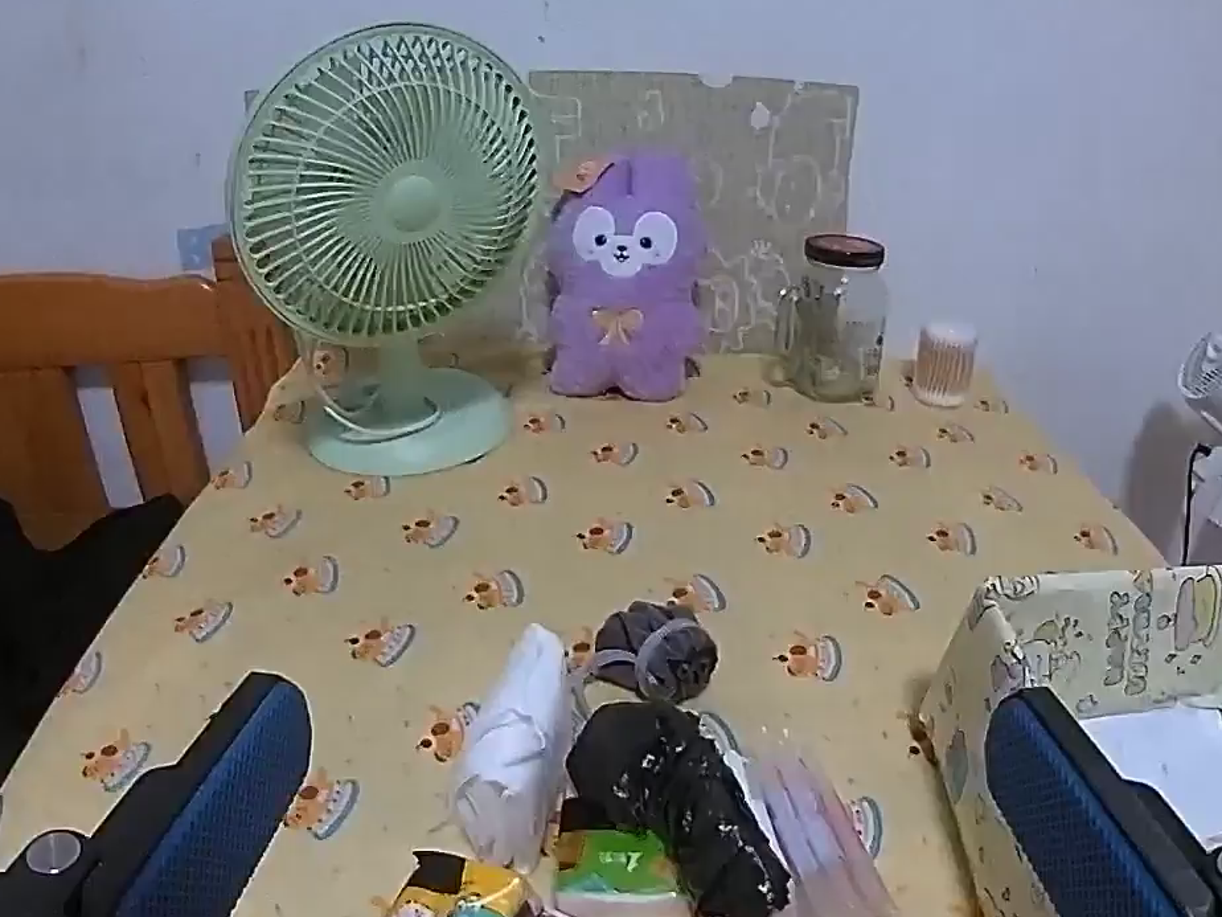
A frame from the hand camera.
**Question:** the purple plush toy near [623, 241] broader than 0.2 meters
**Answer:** No.

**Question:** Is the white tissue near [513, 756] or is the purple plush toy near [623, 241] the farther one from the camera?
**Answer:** The purple plush toy.

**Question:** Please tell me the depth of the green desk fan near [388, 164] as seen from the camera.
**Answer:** Approx. 46 centimeters.

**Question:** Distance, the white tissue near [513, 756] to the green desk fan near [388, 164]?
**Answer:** Approx. 35 centimeters.

